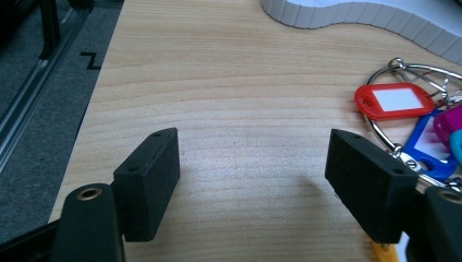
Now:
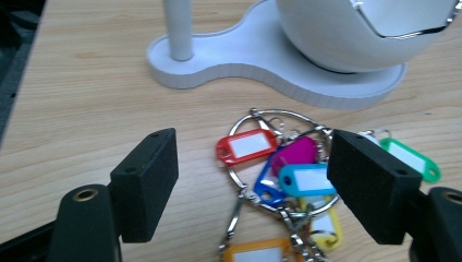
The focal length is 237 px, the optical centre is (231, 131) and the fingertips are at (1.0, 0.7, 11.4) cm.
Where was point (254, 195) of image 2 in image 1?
[413, 161]
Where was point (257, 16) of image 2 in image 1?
out of view
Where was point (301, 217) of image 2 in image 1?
out of view
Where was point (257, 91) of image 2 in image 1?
[393, 43]
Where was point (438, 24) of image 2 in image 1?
out of view
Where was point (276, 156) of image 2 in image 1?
[437, 118]
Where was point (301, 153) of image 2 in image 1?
out of view
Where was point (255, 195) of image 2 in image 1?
[414, 161]
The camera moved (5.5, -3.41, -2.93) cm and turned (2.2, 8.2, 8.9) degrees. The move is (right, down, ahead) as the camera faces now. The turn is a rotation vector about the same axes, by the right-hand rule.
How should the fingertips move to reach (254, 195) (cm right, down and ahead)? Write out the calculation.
Same point in image 1: (413, 161)
Lens distortion: small
Without the rotation = (413, 161) rotated by (-2.2, -8.2, -8.9) degrees = (367, 144)
Disparity in x = 367 - 254 = 113 px
Pixels from centre = 367 - 231 = 136 px
Depth = (focal length · move right - pixels from centre · move ahead) / disparity = (237 · 5.5 - 136 · (-2.93)) / 113 = (1303.5 - (-398.48)) / 113 = 1701.98 / 113 = 15.1 cm
Right of the camera = (x - centre x) · depth / focal length = (254 - 231) · 15.1 / 237 = 1.5 cm
Down from the camera = (y - centre y) · depth / focal length = (195 - 131) · 15.1 / 237 = 4.1 cm
From the fingertips = (right, down, depth) - fingertips = (1.5, 4.1, 15.1) - (1.0, 0.7, 11.4) = (0.5, 3.4, 3.7) cm
Is that point where the fingertips would close? no
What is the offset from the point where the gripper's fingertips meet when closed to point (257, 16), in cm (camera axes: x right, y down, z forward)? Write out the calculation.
Same point in image 1: out of view, so can't triangulate
Depth ≈ 25.0 cm
Right of the camera = (x - centre x) · depth / focal length = (257 - 231) · 25.0 / 237 = 2.7 cm
Down from the camera = (y - centre y) · depth / focal length = (16 - 131) · 25.0 / 237 = -12.1 cm
From the fingertips = (right, down, depth) - fingertips = (2.7, -12.1, 25.0) - (1.0, 0.7, 11.4) = (1.7, -12.8, 13.6) cm
Is that point where the fingertips would close? no
